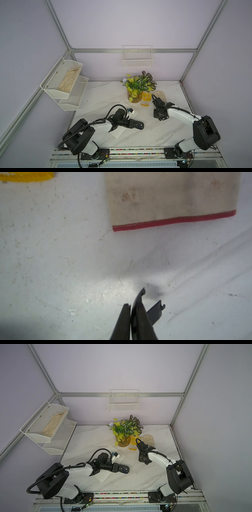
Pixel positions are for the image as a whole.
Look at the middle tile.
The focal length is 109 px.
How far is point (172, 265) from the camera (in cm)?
13.3
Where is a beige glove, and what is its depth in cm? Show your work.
Pixel: (172, 194)
Edges: (106, 192), (238, 192)
Span in pixels = 238 - 106 = 132 px
True span ~ 13.3 cm
Depth = focal length * true span / span in pixels = 109 * 13.3 / 132 = 11.0 cm
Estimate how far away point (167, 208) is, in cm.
11.3
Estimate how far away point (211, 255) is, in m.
0.132
